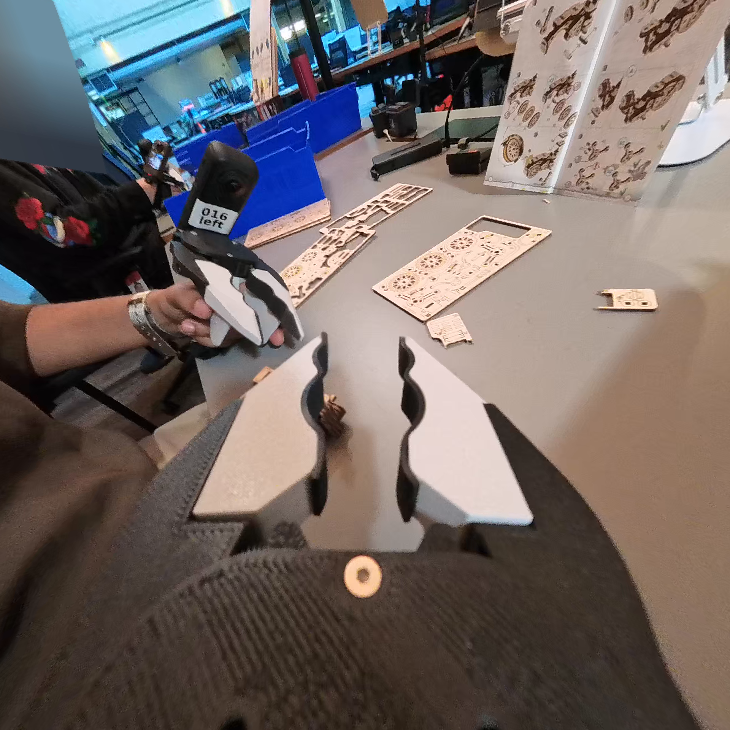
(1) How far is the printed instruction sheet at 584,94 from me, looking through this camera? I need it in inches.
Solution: 11.8 inches.
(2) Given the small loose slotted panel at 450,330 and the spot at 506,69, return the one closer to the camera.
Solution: The small loose slotted panel at 450,330.
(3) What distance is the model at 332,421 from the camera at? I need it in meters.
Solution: 0.215 meters.
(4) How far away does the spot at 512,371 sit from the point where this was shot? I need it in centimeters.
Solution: 21.5 centimeters.
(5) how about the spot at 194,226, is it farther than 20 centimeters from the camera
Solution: Yes.
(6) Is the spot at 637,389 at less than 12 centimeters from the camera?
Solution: No.
